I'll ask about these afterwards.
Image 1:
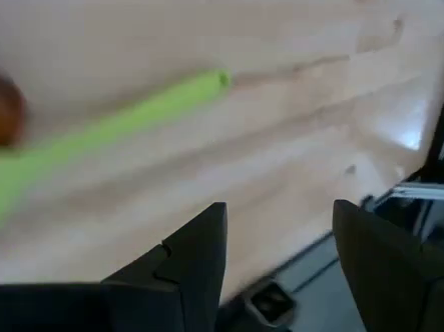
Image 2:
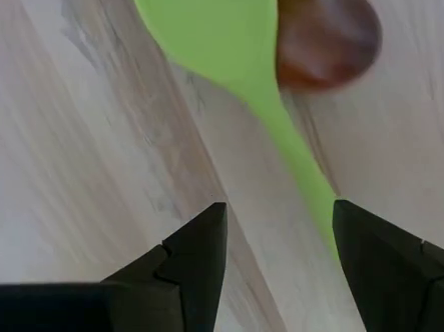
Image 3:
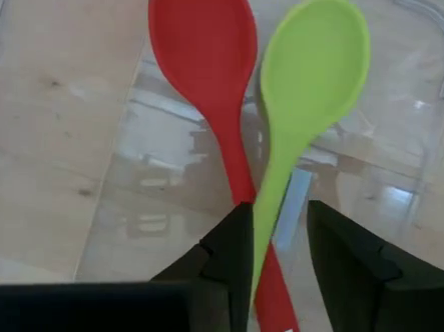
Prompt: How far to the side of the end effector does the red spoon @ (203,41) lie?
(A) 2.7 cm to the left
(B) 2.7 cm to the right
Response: (A)

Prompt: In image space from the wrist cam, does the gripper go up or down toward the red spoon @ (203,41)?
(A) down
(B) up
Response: (B)

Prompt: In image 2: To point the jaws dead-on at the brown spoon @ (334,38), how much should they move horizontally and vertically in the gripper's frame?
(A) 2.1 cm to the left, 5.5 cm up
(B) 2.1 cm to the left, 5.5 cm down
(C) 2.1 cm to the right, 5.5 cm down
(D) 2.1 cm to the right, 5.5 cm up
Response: (D)

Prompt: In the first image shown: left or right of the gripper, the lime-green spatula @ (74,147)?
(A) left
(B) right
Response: (A)

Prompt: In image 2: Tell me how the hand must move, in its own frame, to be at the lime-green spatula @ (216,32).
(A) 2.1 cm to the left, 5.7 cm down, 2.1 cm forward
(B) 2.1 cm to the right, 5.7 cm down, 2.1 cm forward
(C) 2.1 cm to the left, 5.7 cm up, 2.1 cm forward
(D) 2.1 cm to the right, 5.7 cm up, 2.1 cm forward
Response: (C)

